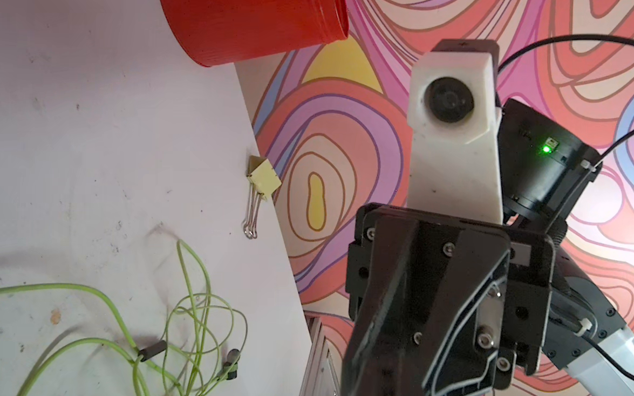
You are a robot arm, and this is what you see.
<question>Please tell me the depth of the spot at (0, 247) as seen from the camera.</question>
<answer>205 mm</answer>
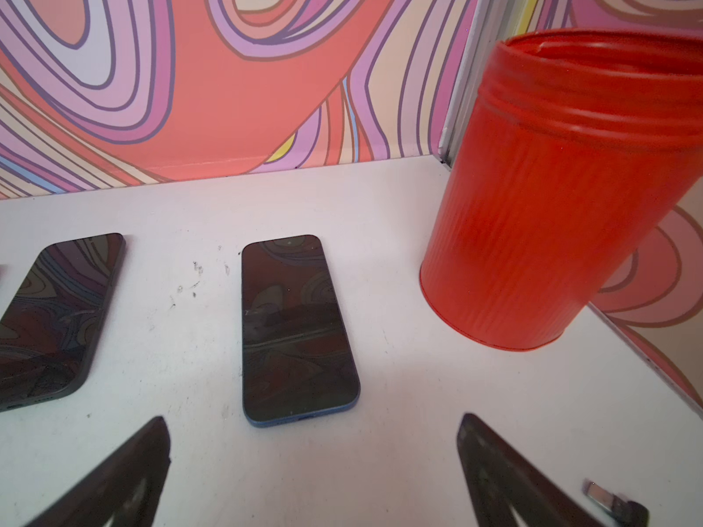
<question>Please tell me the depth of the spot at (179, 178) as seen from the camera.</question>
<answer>382 mm</answer>
